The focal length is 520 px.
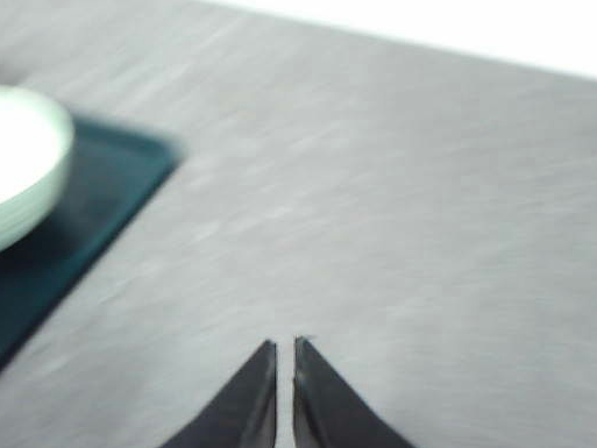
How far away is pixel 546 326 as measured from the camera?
329mm

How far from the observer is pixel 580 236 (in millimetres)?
404

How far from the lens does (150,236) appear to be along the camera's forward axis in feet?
1.16

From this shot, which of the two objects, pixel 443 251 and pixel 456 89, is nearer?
pixel 443 251

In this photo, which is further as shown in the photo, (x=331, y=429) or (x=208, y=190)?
(x=208, y=190)

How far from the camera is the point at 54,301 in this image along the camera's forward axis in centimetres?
29.6

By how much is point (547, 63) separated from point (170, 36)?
43.9cm

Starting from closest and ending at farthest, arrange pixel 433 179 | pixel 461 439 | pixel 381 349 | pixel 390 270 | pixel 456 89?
1. pixel 461 439
2. pixel 381 349
3. pixel 390 270
4. pixel 433 179
5. pixel 456 89

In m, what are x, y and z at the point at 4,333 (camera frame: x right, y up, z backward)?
(-0.155, -0.058, -0.274)

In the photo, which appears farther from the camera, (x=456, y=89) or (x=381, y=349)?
(x=456, y=89)

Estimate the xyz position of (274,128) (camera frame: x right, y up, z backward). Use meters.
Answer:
(-0.022, 0.087, -0.479)

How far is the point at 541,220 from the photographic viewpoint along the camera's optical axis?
415mm

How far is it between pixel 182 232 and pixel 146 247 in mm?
27

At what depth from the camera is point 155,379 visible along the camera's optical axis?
270mm

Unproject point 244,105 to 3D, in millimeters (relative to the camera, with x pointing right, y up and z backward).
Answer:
(-52, 114, -507)

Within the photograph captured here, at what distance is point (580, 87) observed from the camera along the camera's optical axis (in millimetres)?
622

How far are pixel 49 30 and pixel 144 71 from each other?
14.4 centimetres

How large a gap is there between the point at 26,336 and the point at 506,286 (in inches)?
11.56

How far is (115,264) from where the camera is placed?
328mm

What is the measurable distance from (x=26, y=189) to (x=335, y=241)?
7.72 inches

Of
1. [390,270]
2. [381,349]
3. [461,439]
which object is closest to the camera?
[461,439]

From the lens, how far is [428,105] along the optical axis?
547 mm

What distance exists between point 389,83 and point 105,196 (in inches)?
13.34
